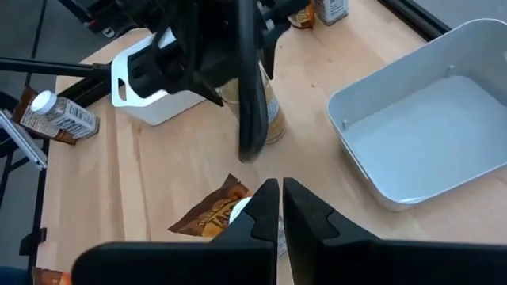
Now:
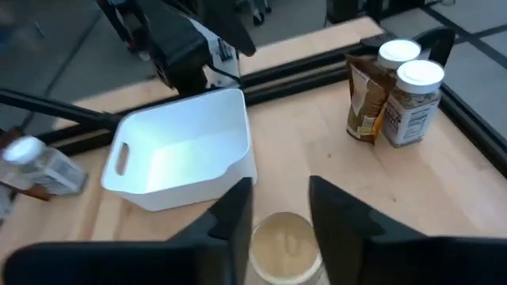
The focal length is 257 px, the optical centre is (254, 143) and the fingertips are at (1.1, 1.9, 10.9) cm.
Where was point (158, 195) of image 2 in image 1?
[156, 106]
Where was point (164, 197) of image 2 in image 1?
[160, 108]
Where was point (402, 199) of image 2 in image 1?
[335, 60]
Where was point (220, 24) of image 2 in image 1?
out of view
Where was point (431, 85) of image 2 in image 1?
out of view
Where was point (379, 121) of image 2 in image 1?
[310, 6]
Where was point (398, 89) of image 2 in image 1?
out of view
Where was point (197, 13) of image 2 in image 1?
out of view
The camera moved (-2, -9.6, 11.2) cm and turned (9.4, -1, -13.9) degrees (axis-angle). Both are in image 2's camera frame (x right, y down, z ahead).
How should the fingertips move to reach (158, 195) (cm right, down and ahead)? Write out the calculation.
In image 1: (156, 106)
Lens distortion: small
Corrected for the turn = (156, 106) rotated by (-9.4, 1, 13.9) degrees = (169, 127)
Shift in y = 127 − 195 = -68 px
Pixels from centre = 127 − 143 = -16 px
Depth = (focal length × move down − pixels from centre × move ahead) / shift = (257 × (-9.6) − (-16) × 11.2) / (-68) = (-2467.2 − (-179.2)) / (-68) = -2288 / (-68) = 33.6 cm
Right of the camera = (x − centre x) × depth / focal length = (158 − 254) × 33.6 / 257 = -12.6 cm
Down from the camera = (y − centre y) × depth / focal length = (195 − 143) × 33.6 / 257 = 6.8 cm
Offset = (right, down, depth) − fingertips = (-12.6, 6.8, 33.6) − (1.1, 1.9, 10.9) = (-13.7, 4.9, 22.7) cm
Between the fingers? no
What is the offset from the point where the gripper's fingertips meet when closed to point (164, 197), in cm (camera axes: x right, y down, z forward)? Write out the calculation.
In image 1: (160, 108)
Lens distortion: small
Corrected for the turn = (160, 108) rotated by (-9.4, 1, 13.9) degrees = (172, 130)
Shift in y = 130 − 197 = -67 px
Pixels from centre = 130 − 143 = -13 px
Depth = (focal length × move down − pixels from centre × move ahead) / shift = (257 × (-9.6) − (-13) × 11.2) / (-67) = (-2467.2 − (-145.6)) / (-67) = -2321.6 / (-67) = 34.7 cm
Right of the camera = (x − centre x) × depth / focal length = (164 − 254) × 34.7 / 257 = -12.2 cm
Down from the camera = (y − centre y) × depth / focal length = (197 − 143) × 34.7 / 257 = 7.3 cm
Offset = (right, down, depth) − fingertips = (-12.2, 7.3, 34.7) − (1.1, 1.9, 10.9) = (-13.3, 5.4, 23.8) cm
Between the fingers? no
